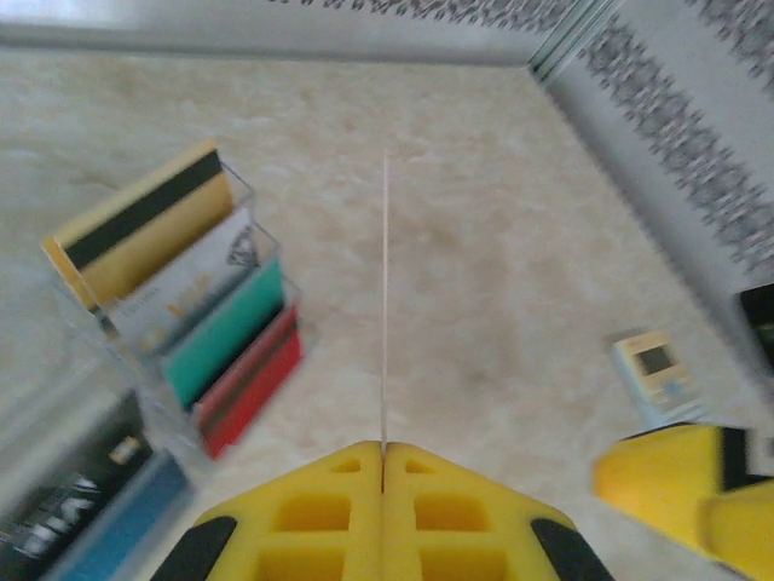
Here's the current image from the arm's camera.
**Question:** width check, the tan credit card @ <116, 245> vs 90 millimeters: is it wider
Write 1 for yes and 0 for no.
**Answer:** 0

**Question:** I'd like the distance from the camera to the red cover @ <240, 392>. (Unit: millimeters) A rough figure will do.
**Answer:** 252 millimeters.

